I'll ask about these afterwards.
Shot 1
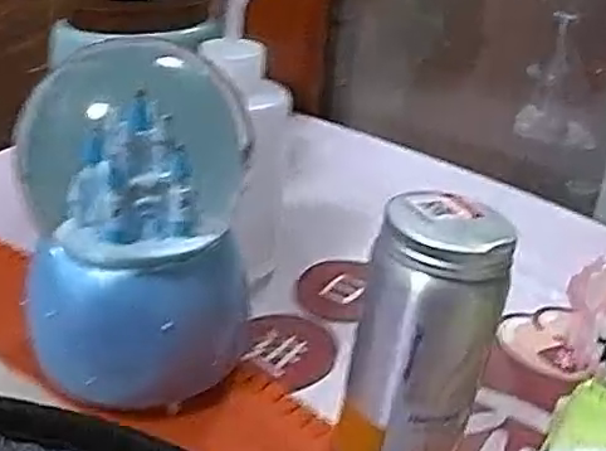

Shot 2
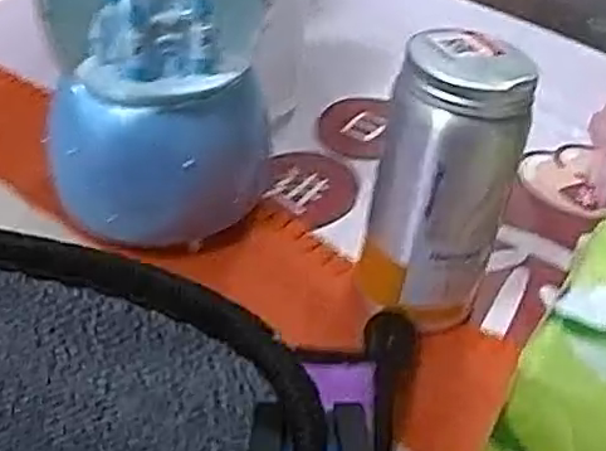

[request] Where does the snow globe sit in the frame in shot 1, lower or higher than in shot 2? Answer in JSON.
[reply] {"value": "lower"}
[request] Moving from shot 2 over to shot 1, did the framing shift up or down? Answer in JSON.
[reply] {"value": "up"}
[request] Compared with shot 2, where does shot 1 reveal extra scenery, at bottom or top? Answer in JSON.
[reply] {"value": "top"}
